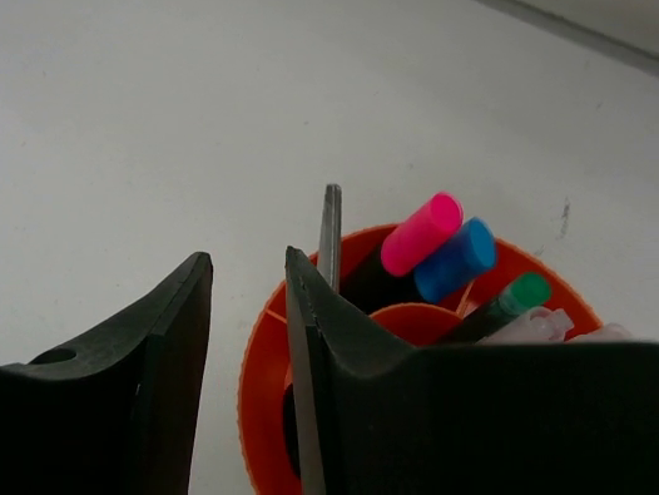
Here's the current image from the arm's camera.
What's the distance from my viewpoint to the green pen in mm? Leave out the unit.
141

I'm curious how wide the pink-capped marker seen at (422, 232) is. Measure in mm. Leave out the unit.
16

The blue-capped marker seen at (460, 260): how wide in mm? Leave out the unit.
18

